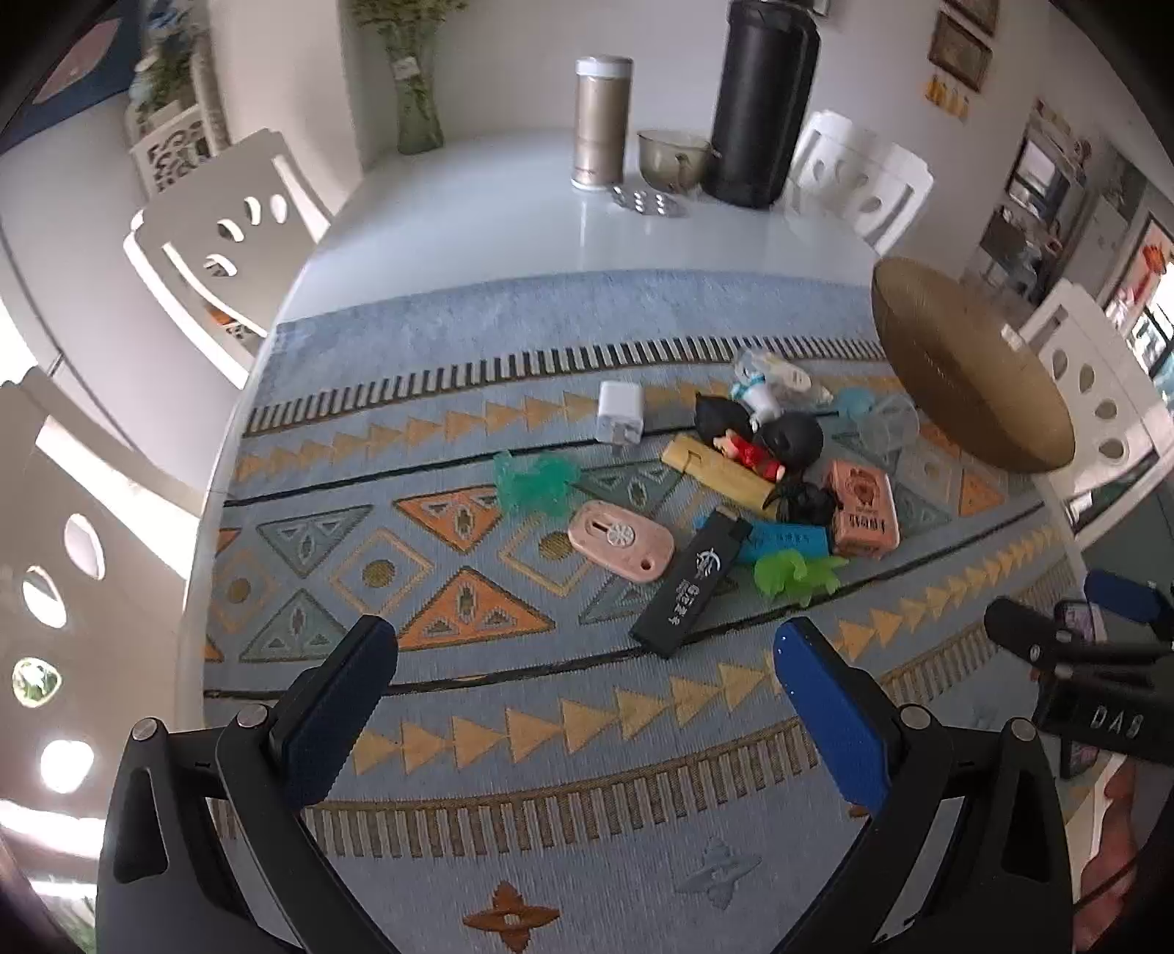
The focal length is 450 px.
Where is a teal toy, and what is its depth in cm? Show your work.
Location: (531, 481)
Edge pixels: (495, 485), (573, 487)
Span in pixels = sqrt((573 - 495)**2 + (487 - 485)**2) = 78 px
Actual span ~ 4.2 cm
Depth = focal length * actual span / span in pixels = 450 * 4.2 / 78 = 24.2 cm
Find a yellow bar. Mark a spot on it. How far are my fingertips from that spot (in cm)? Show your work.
Where the fingertips would meet: pixel (581, 607), depth ~ 13.1 cm
Yellow bar: pixel (715, 470), depth ~ 25.5 cm
Ahead = object depth - fingertip depth = 25.5 - 13.1 = 12.4 cm
Right of the fingertips ~ 7.8 cm
Down from the fingertips ~ -4.6 cm
Distance = sqrt(ahead**2 + right**2 + down**2) = sqrt(12.4**2 + 7.8**2 + (-4.6)**2) = 15.4 cm
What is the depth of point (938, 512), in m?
0.260
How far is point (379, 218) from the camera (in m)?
0.461
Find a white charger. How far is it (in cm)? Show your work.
Location: (621, 410)
Edge pixels: (618, 445), (621, 381)
Span in pixels = sqrt((621 - 618)**2 + (445 - 381)**2) = 64 px
Actual span ~ 3.9 cm
Depth = focal length * actual span / span in pixels = 450 * 3.9 / 64 = 27.4 cm
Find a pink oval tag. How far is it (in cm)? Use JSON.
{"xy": [621, 541], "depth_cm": 23.0}
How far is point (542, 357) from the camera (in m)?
0.314
